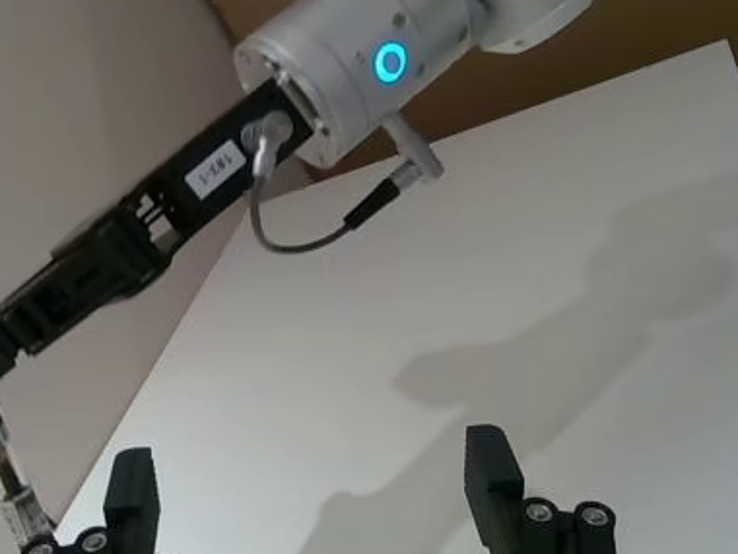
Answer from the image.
**Give me the depth of the spot at pixel (375, 387). [inches] A rough figure will do.**
21 inches

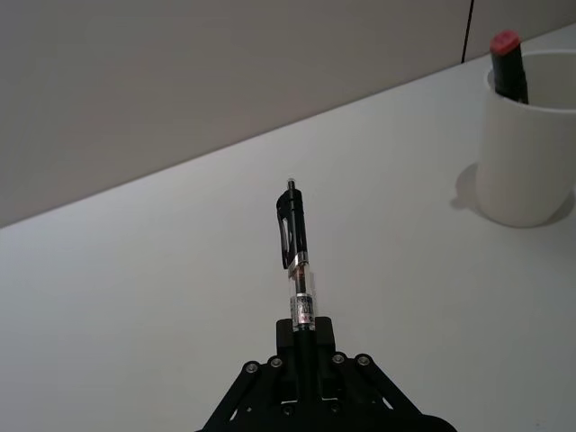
**Give me the depth of the spot at pixel (484, 22). [inches] A rough figure will do.**
20 inches

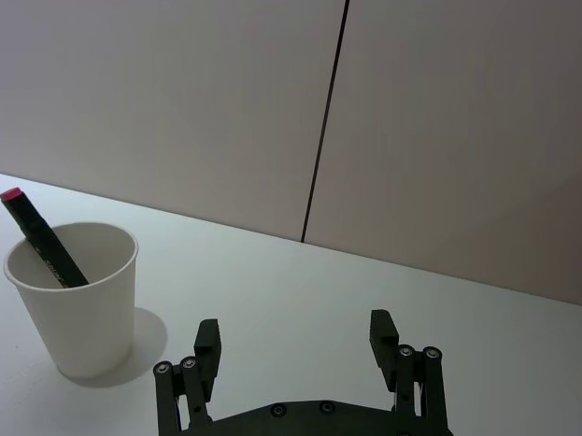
**Give me the depth of the spot at pixel (40, 66). [inches] A rough figure will do.**
21 inches

